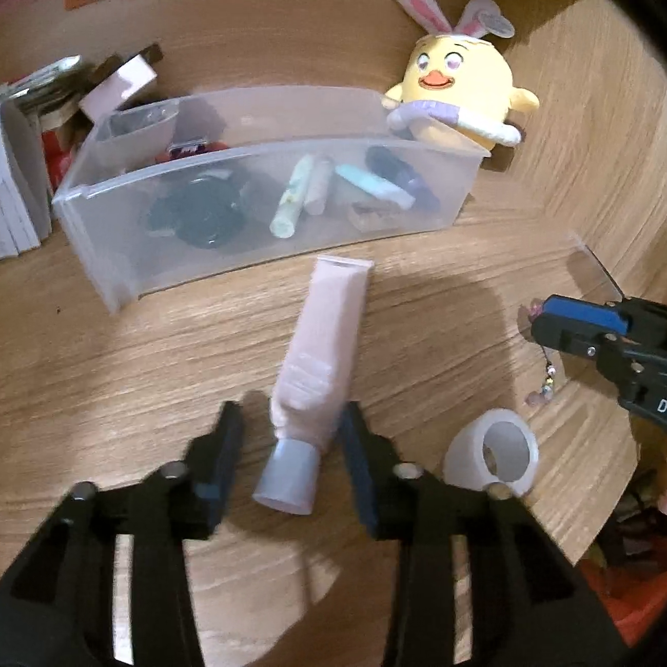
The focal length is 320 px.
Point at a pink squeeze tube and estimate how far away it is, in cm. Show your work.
Location: (324, 354)
Opposite edges: (279, 371), (348, 393)
Apparent size = √((348 - 279)² + (393 - 371)²) = 72 px
Real size ≈ 3.0 cm
Distance = focal length × real size / apparent size = 320 × 3.0 / 72 = 13.3 cm
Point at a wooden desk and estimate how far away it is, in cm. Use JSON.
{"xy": [87, 370], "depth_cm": 13.7}
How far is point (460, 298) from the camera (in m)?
0.18
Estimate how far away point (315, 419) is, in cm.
11.5
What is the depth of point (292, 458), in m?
0.10
